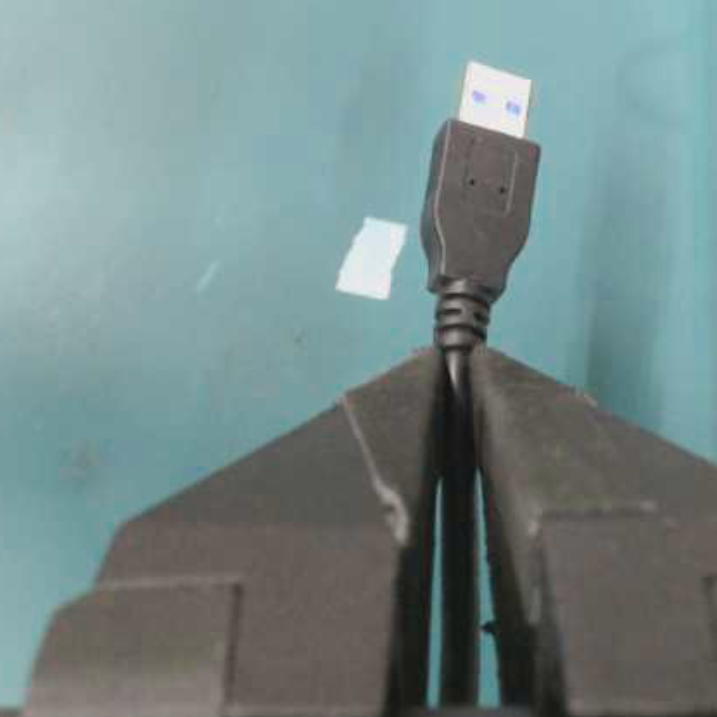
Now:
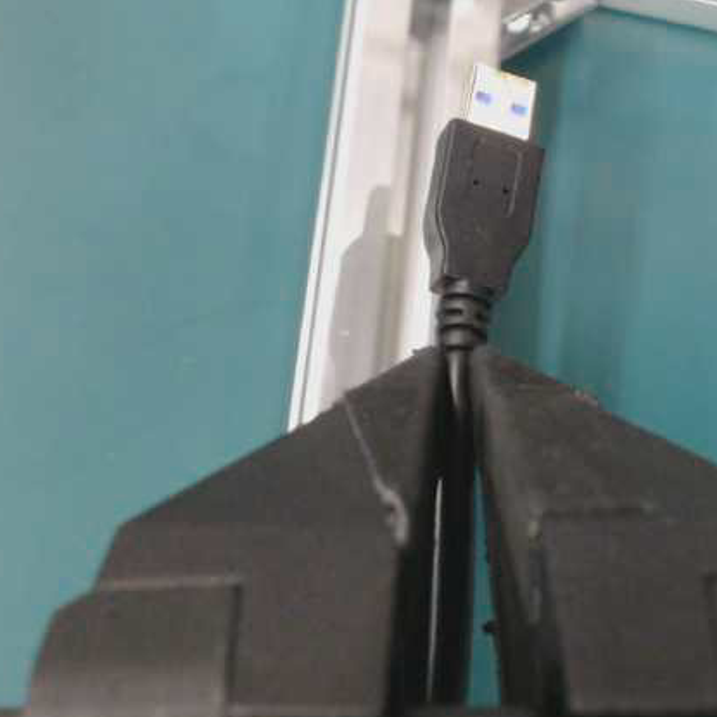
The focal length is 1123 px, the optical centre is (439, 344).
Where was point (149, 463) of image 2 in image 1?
[644, 389]
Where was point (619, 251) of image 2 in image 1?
out of view
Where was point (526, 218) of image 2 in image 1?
moved
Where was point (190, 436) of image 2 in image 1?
[675, 364]
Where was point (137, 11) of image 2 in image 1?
out of view
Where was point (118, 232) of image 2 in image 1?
[581, 188]
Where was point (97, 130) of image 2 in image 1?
[548, 101]
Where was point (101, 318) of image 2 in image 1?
[580, 264]
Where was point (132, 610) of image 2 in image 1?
on the gripper
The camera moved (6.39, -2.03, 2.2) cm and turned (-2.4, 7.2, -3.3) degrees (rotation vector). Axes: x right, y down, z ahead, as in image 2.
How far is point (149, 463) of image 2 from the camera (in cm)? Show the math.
Same point in image 1: (644, 389)
Lens distortion: small
Without the rotation = (644, 389) rotated by (2.4, -7.2, 3.3) degrees = (499, 349)
Disparity in x = 499 − 149 = 350 px
Pixels from centre = 499 − 439 = 60 px
Depth = (focal length × move right − pixels from centre × move ahead) / disparity = (1123 × 6.39 − 60 × 2.2) / 350 = (7175.97 − 132) / 350 = 7043.97 / 350 = 20.1 cm
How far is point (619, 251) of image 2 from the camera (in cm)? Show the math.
Same point in image 1: out of view, so can't triangulate
Estimated depth ≈ 24.1 cm
